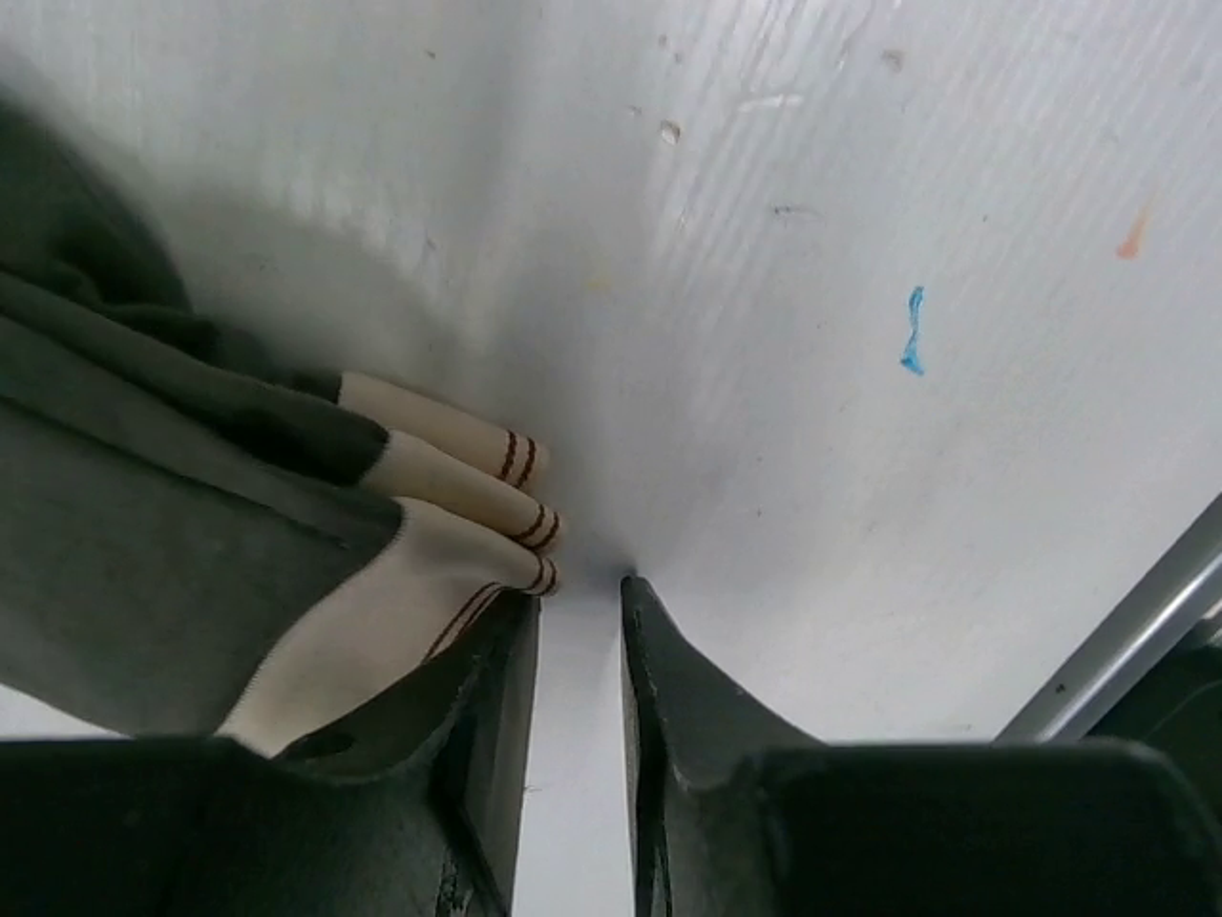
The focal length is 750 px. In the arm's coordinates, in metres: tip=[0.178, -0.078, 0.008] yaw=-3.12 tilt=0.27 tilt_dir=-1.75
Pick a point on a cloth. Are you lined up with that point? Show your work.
Cloth: pixel (243, 539)
Going straight down, the gripper lands at: (582, 578)
Gap right in the picture ~ -0.048 m
Gap up in the picture ~ 0.035 m
Picture right, in the arm's axes = (cos(yaw), sin(yaw)) = (cos(-3.12), sin(-3.12)) = (-1.000, -0.022)
Picture up, in the arm's axes = (-sin(yaw), cos(yaw)) = (0.022, -1.000)
Move = gap right * picture right + gap up * picture up = -0.048 * (-1.000, -0.022) + 0.035 * (0.022, -1.000) = (0.049, -0.034) m
Goal = tip + move = (0.178, -0.078) + (0.049, -0.034) = (0.227, -0.112) m
Distance to move = sqrt(0.049**2 + (-0.034)**2) = 0.060 m
Lined up (within 0.02 m)? 0.060 >= 0.02, so no
